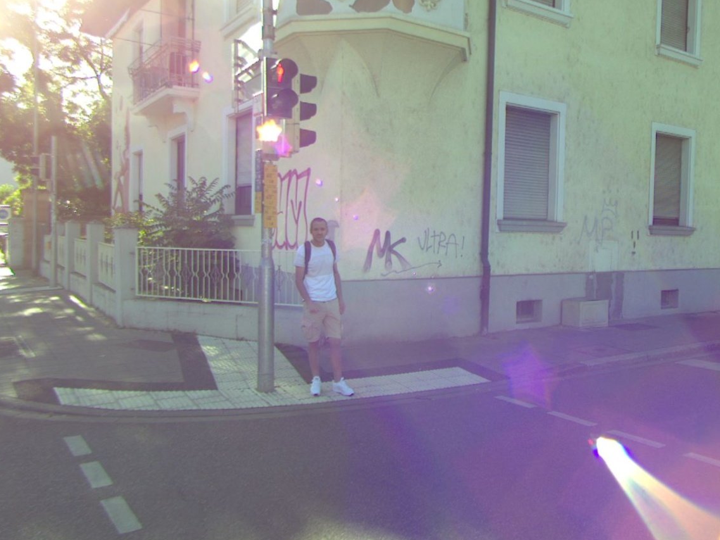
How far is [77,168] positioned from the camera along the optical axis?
23.8 metres

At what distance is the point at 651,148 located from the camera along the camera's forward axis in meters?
11.5

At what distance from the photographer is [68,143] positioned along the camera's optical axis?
78.5ft

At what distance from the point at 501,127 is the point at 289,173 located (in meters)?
3.28

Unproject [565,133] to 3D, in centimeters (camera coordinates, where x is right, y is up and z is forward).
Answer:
(341, 217, 1016)

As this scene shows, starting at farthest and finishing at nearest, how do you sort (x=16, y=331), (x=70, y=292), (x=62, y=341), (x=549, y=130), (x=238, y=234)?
(x=70, y=292), (x=238, y=234), (x=549, y=130), (x=16, y=331), (x=62, y=341)

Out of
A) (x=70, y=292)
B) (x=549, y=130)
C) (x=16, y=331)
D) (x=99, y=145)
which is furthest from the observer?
(x=99, y=145)

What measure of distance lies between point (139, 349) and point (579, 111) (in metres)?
7.70

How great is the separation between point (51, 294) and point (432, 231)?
8718 millimetres

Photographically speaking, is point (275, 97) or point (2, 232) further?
point (2, 232)

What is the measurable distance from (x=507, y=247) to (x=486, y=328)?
4.20 feet

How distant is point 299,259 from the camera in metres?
6.22

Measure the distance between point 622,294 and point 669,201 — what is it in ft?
8.07

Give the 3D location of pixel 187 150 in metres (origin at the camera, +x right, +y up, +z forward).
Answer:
(-3.61, 2.44, 13.42)

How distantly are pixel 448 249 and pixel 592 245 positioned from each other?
128 inches

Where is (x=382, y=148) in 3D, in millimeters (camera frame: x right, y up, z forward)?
(313, 1564, 8337)

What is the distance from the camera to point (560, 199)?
10.3 metres

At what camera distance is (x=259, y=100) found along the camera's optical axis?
6.17 meters

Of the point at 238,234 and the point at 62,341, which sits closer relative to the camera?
the point at 62,341

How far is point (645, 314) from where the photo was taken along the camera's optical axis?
37.6ft

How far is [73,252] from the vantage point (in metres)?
14.4

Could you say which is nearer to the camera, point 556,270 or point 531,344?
point 531,344

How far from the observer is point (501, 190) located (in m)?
9.51
